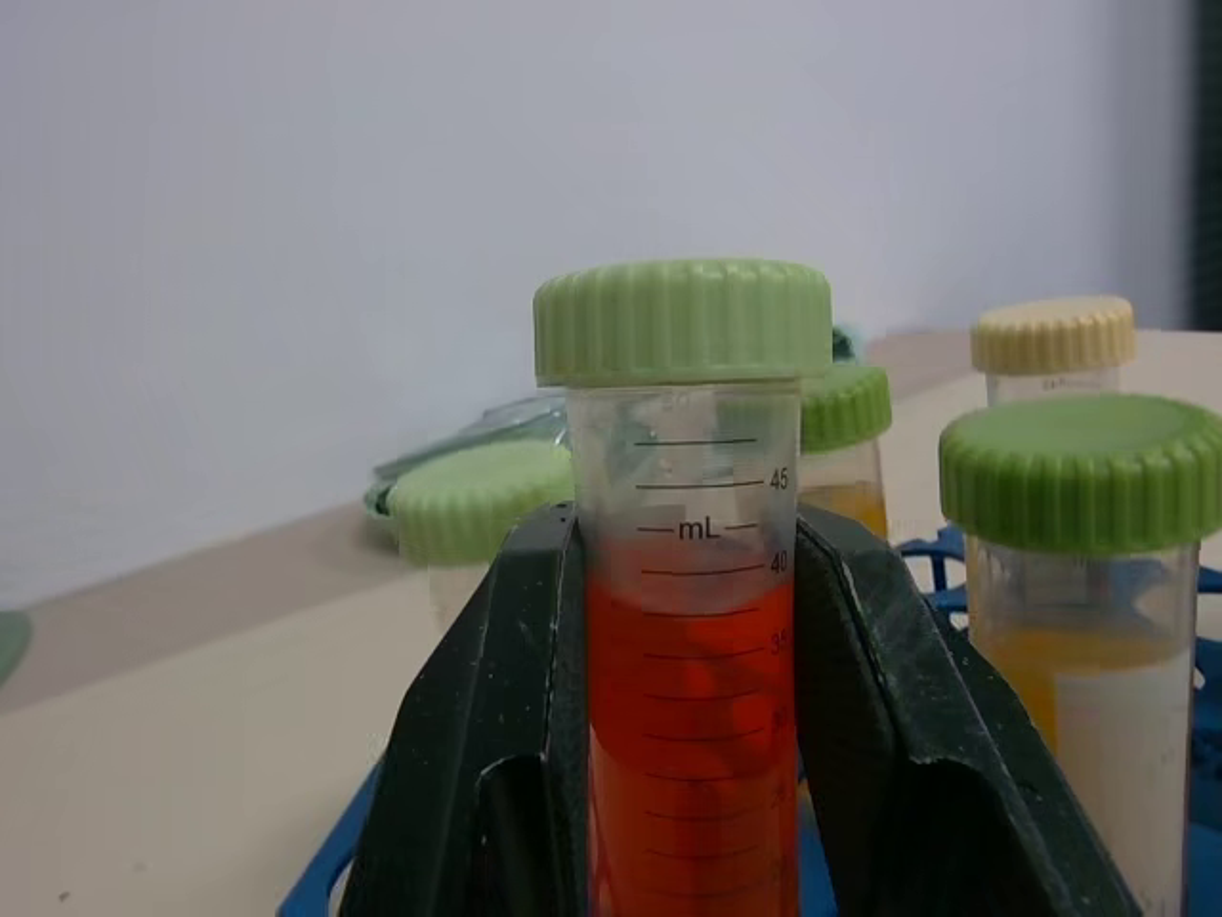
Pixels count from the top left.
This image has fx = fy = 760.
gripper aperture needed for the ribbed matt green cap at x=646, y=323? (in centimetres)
1.2 centimetres
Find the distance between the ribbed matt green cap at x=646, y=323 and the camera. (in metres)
0.076 metres
